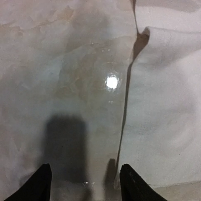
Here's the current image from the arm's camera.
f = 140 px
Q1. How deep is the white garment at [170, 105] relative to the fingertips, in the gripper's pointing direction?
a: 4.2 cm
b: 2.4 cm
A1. a

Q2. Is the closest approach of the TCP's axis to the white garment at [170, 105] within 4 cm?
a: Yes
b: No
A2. b

